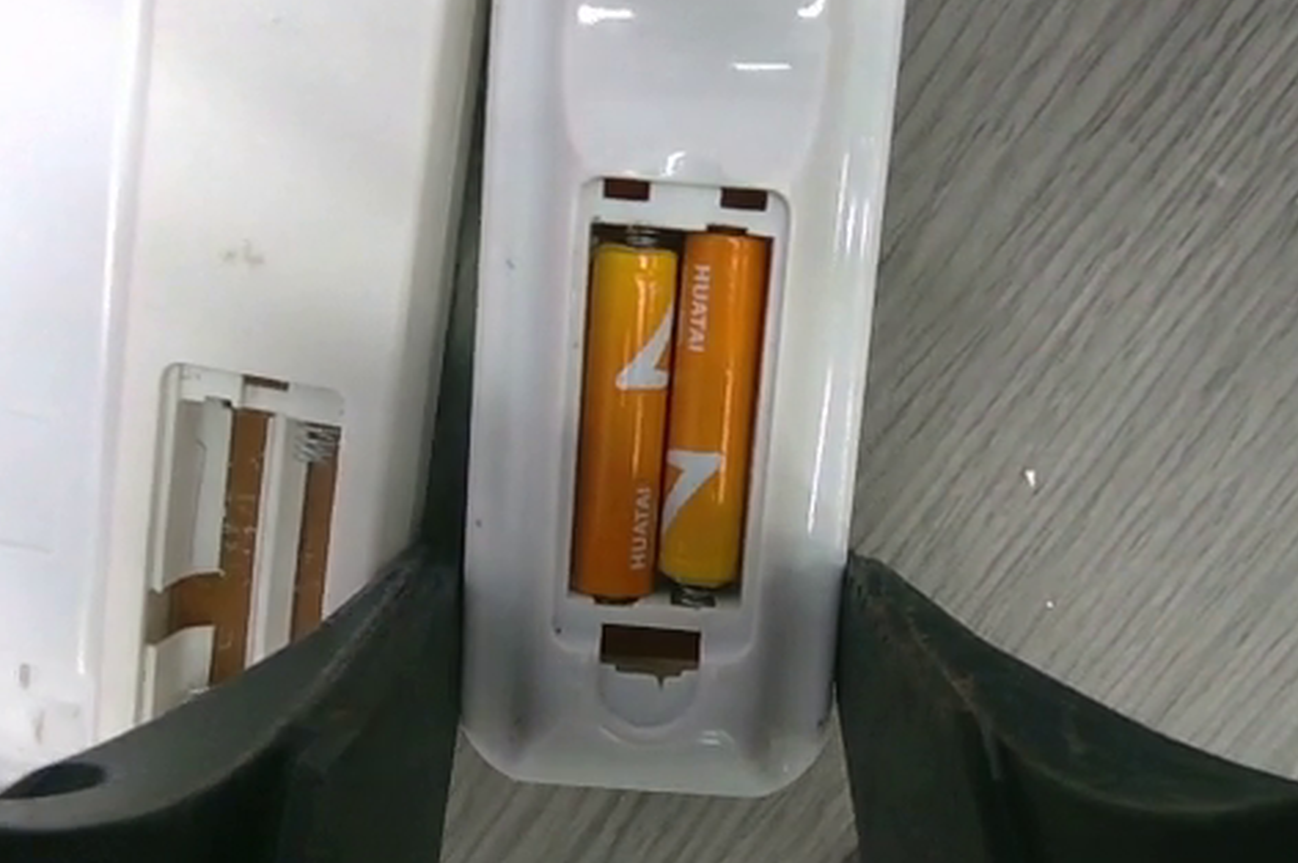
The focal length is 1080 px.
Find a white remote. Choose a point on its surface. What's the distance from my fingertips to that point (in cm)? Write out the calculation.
Where the fingertips would meet: at (649, 578), depth ~ 14.9 cm
White remote: at (699, 111), depth ~ 12.2 cm
Ahead = object depth - fingertip depth = 12.2 - 14.9 = -2.7 cm
Right of the fingertips ~ 0.6 cm
Down from the fingertips ~ -5.6 cm
Total distance = sqrt(ahead**2 + right**2 + down**2) = sqrt((-2.7)**2 + 0.6**2 + (-5.6)**2) = 6.2 cm
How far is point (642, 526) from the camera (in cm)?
12.8
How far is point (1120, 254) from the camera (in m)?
0.145
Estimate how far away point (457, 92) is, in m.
0.128
